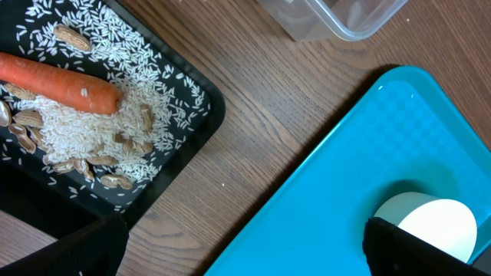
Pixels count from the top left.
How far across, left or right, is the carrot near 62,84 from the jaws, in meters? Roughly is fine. It comes to 0.15 meters to the left.
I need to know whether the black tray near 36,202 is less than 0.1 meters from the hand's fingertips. no
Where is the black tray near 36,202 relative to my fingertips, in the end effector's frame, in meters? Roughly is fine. Move the gripper 0.19 meters to the left, 0.08 meters down and 0.10 meters forward.
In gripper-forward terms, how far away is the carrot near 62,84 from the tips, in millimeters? About 124 millimeters, forward only.
